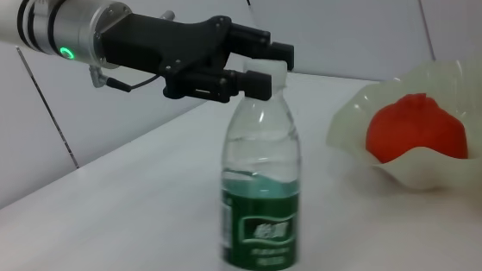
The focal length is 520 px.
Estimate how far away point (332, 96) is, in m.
0.773
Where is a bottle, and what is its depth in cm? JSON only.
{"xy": [260, 161], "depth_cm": 36.5}
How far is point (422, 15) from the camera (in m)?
0.621
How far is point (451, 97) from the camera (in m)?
0.563
